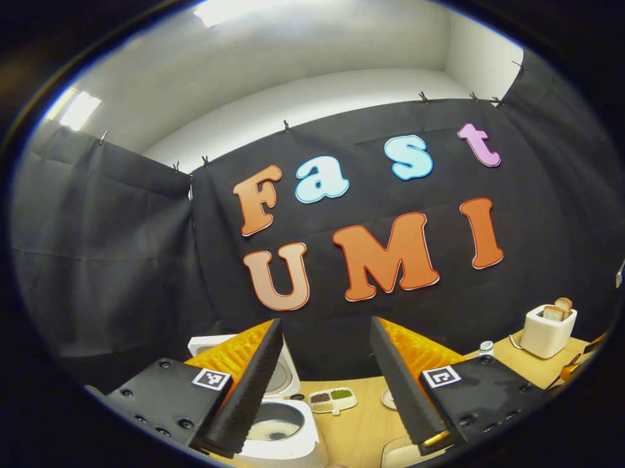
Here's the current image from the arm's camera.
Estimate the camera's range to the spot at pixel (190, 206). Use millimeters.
The distance between the lens and the spot at pixel (190, 206) is 1105 mm.
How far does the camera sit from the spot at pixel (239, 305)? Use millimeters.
From the lens, the spot at pixel (239, 305) is about 923 mm away.
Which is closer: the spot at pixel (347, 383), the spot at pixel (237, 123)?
Of the spot at pixel (347, 383) and the spot at pixel (237, 123), the camera is closer to the spot at pixel (347, 383).
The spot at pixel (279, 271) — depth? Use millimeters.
From where the picture was taken, the spot at pixel (279, 271) is about 862 mm away.
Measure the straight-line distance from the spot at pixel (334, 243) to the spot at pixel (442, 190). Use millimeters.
As the crow flies, the spot at pixel (334, 243) to the spot at pixel (442, 190) is 487 mm.
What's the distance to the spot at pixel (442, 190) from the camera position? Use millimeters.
The camera is separated from the spot at pixel (442, 190) by 672 mm.
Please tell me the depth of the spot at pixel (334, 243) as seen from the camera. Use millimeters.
The distance between the camera and the spot at pixel (334, 243) comes out to 784 mm.
